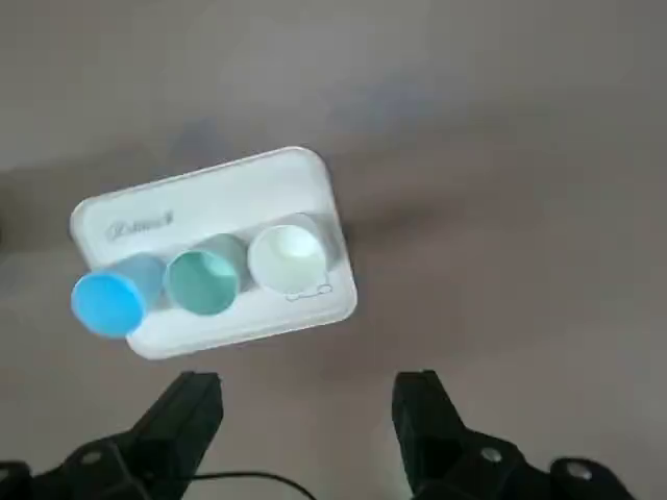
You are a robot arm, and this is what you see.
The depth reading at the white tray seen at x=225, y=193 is 18.2 inches.
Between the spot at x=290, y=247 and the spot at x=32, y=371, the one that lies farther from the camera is the spot at x=32, y=371.
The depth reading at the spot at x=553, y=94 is 16.5 inches.
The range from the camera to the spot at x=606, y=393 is 21.7 inches.
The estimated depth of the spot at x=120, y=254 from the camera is 19.4 inches.
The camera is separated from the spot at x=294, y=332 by 20.8 inches.
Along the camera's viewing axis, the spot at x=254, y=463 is 24.0 inches out.
